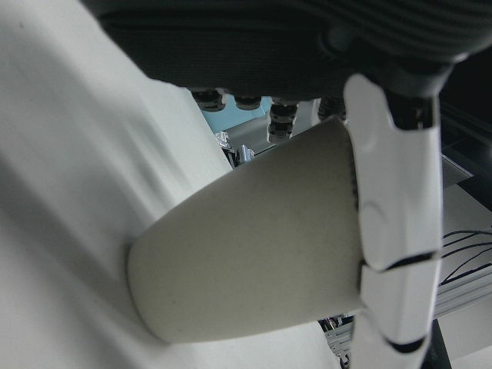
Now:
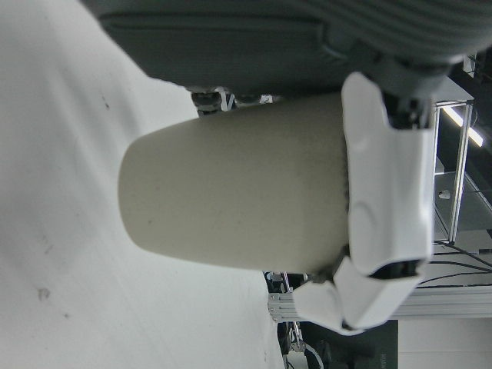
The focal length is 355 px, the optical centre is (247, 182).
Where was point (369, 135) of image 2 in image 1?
moved
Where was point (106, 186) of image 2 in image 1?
hidden
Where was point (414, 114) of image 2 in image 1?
on the gripper
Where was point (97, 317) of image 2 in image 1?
out of view
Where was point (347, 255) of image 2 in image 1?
on the gripper
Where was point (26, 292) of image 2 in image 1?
out of view
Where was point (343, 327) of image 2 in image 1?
on the gripper
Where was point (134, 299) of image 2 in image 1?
out of view
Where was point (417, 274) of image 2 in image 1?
on the gripper
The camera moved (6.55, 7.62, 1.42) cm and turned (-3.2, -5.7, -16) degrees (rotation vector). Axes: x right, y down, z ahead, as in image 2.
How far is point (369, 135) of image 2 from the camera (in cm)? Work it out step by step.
Same point in image 1: it moved, so can't triangulate
Depth by eye ≈ 7.8 cm
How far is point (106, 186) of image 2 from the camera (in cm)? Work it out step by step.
Same point in image 1: hidden, so can't triangulate
Depth by eye ≈ 22.4 cm
